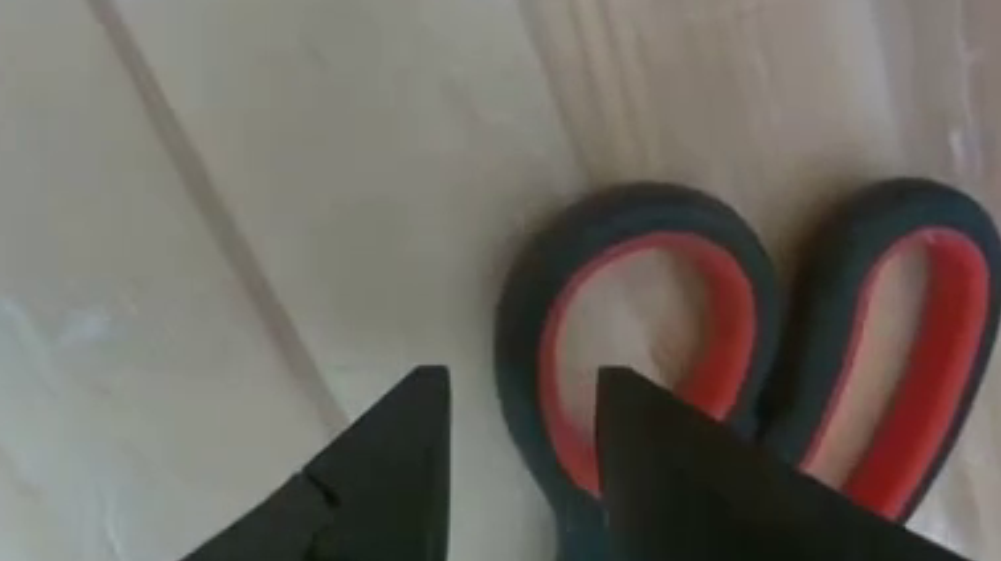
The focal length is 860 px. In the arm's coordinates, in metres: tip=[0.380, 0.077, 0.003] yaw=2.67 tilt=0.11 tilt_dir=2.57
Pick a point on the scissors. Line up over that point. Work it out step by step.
Scissors: pixel (756, 366)
Where the gripper would land: (520, 372)
Gap right in the picture ≈ 0.034 m
Gap up in the picture ≈ -0.002 m
Picture right, in the arm's axes = (cos(yaw), sin(yaw)) = (cos(2.67), sin(2.67)) = (-0.891, 0.454)
Picture up, in the arm's axes = (-sin(yaw), cos(yaw)) = (-0.454, -0.891)
Move = gap right × picture right + gap up × picture up = 0.034 × (-0.891, 0.454) + (-0.002) × (-0.454, -0.891) = (-0.029, 0.017) m
New position = tip + move = (0.380, 0.077) + (-0.029, 0.017) = (0.351, 0.094) m
Distance to move = √((-0.029)² + 0.017²) = 0.034 m
Lined up before moving (within 0.02 m)? 0.034 ≥ 0.02, so no
